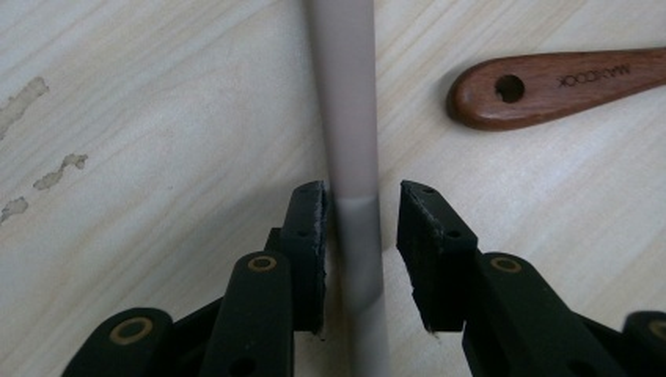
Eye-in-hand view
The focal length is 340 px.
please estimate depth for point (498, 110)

About 0.108 m

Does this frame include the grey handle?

Yes

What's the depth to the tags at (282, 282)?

Not in frame

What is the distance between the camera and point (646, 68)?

About 0.111 m

